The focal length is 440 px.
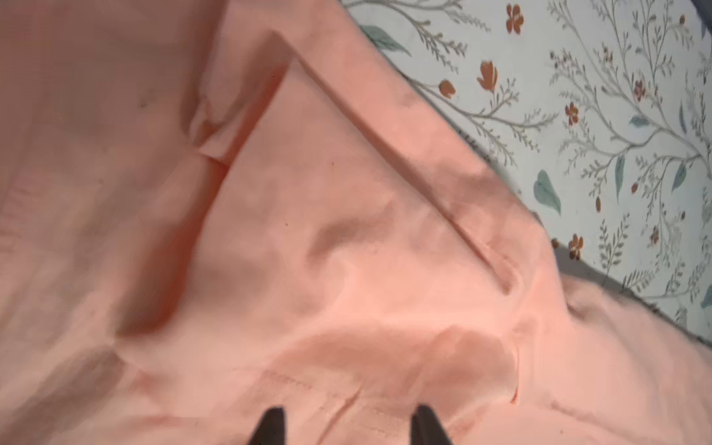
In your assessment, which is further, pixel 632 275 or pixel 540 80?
pixel 632 275

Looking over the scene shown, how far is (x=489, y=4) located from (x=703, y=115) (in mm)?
282

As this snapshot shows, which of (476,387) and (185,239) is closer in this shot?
(185,239)

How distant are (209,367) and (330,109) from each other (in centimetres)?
9.8

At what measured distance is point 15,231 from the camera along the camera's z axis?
0.130 metres

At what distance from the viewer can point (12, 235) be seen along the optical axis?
0.130 metres

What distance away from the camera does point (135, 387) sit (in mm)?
153

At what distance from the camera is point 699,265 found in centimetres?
39.9

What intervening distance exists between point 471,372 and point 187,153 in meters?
0.169

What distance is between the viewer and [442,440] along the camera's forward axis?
8.6 centimetres

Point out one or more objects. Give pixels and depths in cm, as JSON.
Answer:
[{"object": "wrinkled cloth", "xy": [192, 230], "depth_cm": 15.9}]

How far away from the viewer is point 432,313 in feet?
0.649

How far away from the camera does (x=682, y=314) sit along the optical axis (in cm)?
38.6

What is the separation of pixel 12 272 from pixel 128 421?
0.194 ft

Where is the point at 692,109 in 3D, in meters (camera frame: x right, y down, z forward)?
(0.288, -0.092, 0.378)

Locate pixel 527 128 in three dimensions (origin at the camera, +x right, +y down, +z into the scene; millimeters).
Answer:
(102, -53, 260)

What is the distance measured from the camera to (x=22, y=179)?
0.426 feet

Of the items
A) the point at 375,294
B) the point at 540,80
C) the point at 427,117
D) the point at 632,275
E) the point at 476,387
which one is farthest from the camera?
the point at 632,275
